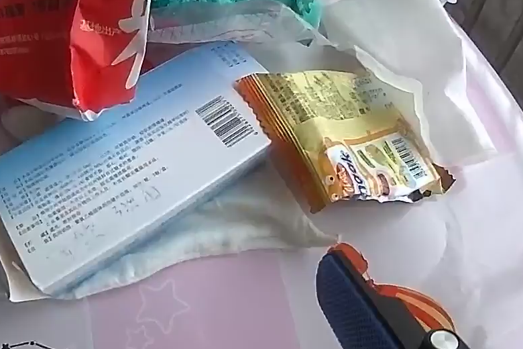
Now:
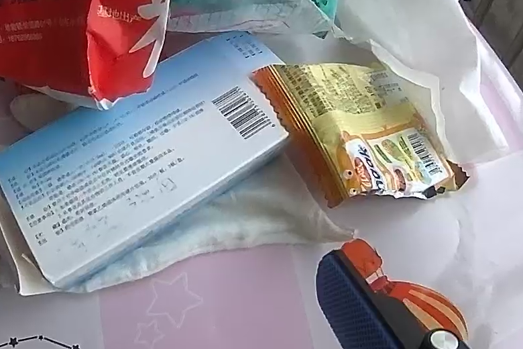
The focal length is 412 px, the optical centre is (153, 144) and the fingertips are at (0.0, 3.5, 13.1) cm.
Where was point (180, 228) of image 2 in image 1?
[166, 235]
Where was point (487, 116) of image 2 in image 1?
[473, 119]
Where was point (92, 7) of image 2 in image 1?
[75, 22]
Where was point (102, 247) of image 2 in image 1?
[89, 255]
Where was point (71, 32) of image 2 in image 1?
[56, 45]
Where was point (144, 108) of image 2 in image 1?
[129, 118]
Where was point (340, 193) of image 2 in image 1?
[322, 199]
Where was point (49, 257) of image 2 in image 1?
[38, 265]
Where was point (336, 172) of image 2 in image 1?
[318, 178]
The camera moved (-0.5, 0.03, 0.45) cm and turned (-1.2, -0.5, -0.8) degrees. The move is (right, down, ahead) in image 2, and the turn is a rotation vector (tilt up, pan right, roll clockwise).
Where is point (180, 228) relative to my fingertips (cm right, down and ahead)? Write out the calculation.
In image 1: (166, 235)
Lens distortion: too large to triangulate
Depth ≈ 19.4 cm
Right of the camera = (x − centre x) × depth ÷ focal length = (180 − 153) × 19.4 ÷ 412 = 1.3 cm
Down from the camera = (y − centre y) × depth ÷ focal length = (228 − 144) × 19.4 ÷ 412 = 4.0 cm
From the fingertips = (right, down, depth) − fingertips = (1.3, 4.0, 19.4) − (0.0, 3.5, 13.1) = (1.3, 0.5, 6.3) cm
If I closed now, would that point be between the fingertips? no
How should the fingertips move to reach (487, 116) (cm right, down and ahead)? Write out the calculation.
In image 1: (473, 119)
Lens distortion: too large to triangulate
Depth ≈ 18.2 cm
Right of the camera ≈ 19.5 cm
Down from the camera ≈ -1.6 cm
From the fingertips = (right, down, depth) − fingertips = (19.5, -1.6, 18.2) − (0.0, 3.5, 13.1) = (19.5, -5.1, 5.1) cm
If I closed now, would that point be between the fingertips? no
